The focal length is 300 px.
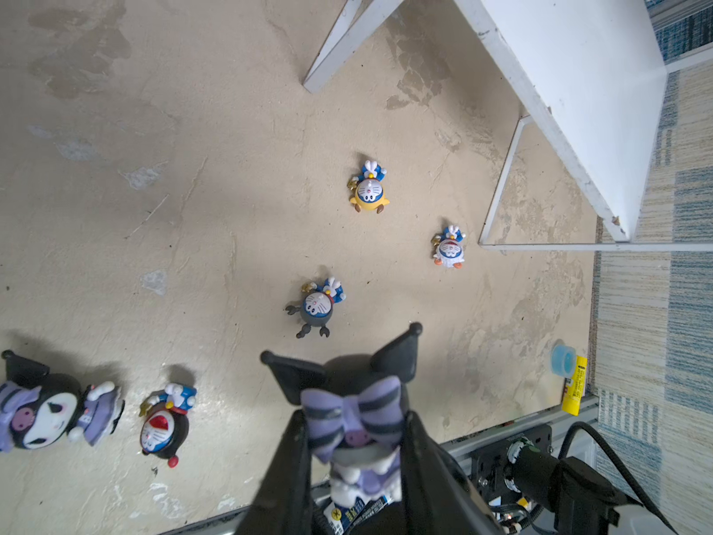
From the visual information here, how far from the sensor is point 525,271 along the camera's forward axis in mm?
466

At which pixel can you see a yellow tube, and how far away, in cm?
(575, 393), 52.8 cm

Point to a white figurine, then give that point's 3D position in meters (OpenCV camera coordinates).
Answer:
(448, 250), at (0.106, -0.019, 0.343)

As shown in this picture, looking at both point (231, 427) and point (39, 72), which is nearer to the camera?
point (39, 72)

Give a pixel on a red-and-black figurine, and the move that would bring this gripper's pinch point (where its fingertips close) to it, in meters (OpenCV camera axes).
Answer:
(162, 428), offset (-0.132, 0.053, 0.113)

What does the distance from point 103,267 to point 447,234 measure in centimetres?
32.0

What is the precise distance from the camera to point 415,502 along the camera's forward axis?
6.3cm

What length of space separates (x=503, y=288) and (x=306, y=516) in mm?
437

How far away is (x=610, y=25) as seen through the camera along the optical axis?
22.9cm

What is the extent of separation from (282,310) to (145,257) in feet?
0.354

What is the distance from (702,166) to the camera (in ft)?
1.678

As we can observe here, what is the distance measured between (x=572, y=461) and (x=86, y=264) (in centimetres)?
53.3

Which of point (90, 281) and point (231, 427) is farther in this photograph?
point (231, 427)

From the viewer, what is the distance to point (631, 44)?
0.251 m

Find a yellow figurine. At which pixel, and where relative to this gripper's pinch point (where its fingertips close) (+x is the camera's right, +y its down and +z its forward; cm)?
(370,192), offset (1.0, -11.5, 18.7)

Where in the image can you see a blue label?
(358, 509)

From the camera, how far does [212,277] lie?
243 millimetres

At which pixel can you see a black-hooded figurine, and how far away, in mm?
(354,417), 86 mm

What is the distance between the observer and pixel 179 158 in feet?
0.745

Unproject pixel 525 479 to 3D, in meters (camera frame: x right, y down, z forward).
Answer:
(0.230, 0.269, 0.406)

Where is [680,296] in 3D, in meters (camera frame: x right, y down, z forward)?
(0.592, 0.049, 0.526)

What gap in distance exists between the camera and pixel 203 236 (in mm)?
238

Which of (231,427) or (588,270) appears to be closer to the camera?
(231,427)
